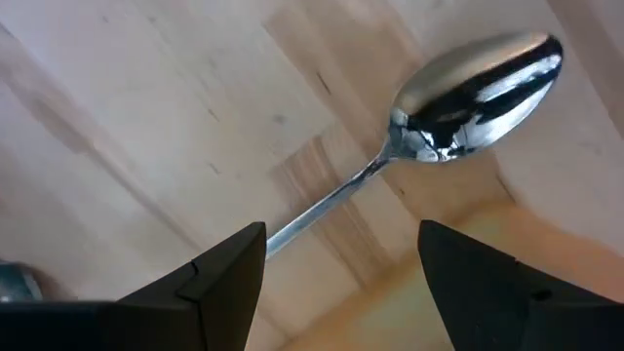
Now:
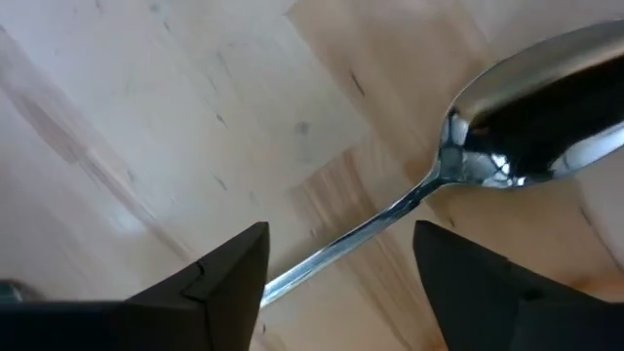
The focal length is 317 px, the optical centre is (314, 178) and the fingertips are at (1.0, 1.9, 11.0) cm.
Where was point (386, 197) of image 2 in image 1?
[349, 171]
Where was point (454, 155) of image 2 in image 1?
[400, 138]
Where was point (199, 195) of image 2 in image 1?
[193, 178]
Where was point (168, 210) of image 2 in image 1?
[165, 191]
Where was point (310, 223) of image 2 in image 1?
[288, 197]
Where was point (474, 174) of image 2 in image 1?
[416, 152]
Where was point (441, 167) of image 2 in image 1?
[390, 147]
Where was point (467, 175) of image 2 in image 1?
[410, 152]
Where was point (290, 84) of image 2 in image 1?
[268, 84]
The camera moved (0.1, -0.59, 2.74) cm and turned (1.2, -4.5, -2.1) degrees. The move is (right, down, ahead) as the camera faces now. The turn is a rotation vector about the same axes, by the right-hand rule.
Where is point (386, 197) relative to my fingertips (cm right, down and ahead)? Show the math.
In image 1: (349, 171)
Lens distortion: small
Corrected for the turn = (349, 171) rotated by (-1.2, 4.5, 2.1) degrees = (375, 179)
Parallax in y = 179 − 197 = -18 px
Pixels from centre = 179 − 178 = 1 px
Depth = (focal length × move down − pixels from centre × move ahead) / parallax = (317 × (-0.59) − 1 × 2.74) / (-18) = (-187.03 − 2.74) / (-18) = -189.77 / (-18) = 10.5 cm
Right of the camera = (x − centre x) × depth / focal length = (386 − 314) × 10.5 / 317 = 2.4 cm
Down from the camera = (y − centre y) × depth / focal length = (197 − 178) × 10.5 / 317 = 0.6 cm
From the fingertips = (right, down, depth) − fingertips = (2.4, 0.6, 10.5) − (1.0, 1.9, 11.0) = (1.4, -1.3, -0.5) cm
Would closing now pinch that exact spot? maybe
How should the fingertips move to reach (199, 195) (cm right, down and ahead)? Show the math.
In image 1: (193, 178)
Lens distortion: small
Corrected for the turn = (193, 178) rotated by (-1.2, 4.5, 2.1) degrees = (221, 181)
Parallax in x = 221 − 199 = 22 px
Pixels from centre = 221 − 314 = -93 px
Depth = (focal length × move right − pixels from centre × move ahead) / parallax = (317 × 0.1 − (-93) × 2.74) / 22 = (31.7 − (-254.82)) / 22 = 286.52 / 22 = 13.0 cm
Right of the camera = (x − centre x) × depth / focal length = (199 − 314) × 13.0 / 317 = -4.7 cm
Down from the camera = (y − centre y) × depth / focal length = (195 − 178) × 13.0 / 317 = 0.7 cm
From the fingertips = (right, down, depth) − fingertips = (-4.7, 0.7, 13.0) − (1.0, 1.9, 11.0) = (-5.7, -1.2, 2.0) cm
Would closing now pinch that exact spot? no
